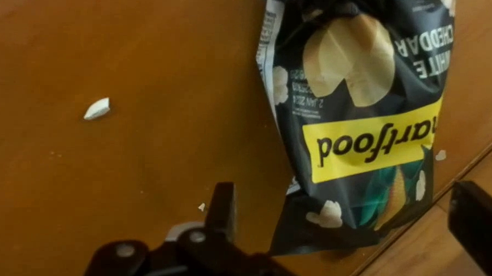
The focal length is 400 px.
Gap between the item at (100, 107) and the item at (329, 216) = 10.9 centimeters
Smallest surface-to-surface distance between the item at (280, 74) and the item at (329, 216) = 5.7 centimeters
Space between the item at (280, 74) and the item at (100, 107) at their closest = 7.3 centimeters
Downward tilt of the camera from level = 58 deg
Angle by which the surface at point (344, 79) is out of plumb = 69 deg
